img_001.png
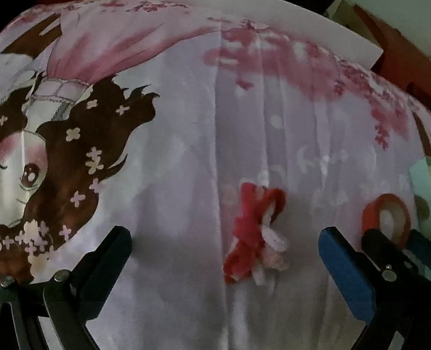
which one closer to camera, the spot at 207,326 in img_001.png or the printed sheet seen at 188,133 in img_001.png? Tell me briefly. Pretty sure it's the spot at 207,326 in img_001.png.
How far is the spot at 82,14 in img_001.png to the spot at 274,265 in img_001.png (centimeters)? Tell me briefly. About 36.0cm, straight-line.
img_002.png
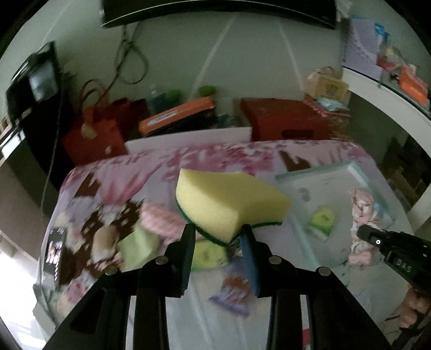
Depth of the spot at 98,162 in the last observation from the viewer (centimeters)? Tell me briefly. The spot at 98,162 in the last observation sits about 47.1cm away.
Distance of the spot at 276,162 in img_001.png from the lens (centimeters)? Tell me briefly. Estimated at 15.9cm.
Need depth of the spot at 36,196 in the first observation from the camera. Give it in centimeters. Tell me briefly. Around 11.7cm.
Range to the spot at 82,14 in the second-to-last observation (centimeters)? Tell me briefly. I'd estimate 21.0cm.
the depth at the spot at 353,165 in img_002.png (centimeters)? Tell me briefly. The camera is 37.6cm from the spot at 353,165 in img_002.png.
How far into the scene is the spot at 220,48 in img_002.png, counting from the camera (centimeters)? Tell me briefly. Close to 56.3cm.
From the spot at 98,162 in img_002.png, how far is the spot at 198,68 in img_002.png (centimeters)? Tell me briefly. Around 54.2cm, point to point.
